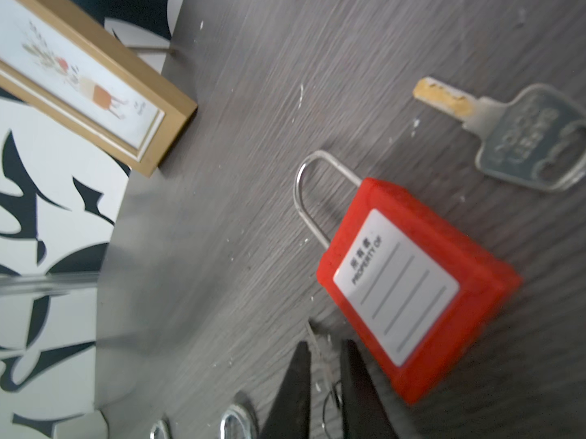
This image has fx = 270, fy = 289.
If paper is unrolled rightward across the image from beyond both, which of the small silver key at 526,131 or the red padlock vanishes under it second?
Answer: the small silver key
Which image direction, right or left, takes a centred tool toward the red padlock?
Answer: right
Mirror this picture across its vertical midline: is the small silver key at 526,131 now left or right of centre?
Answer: left
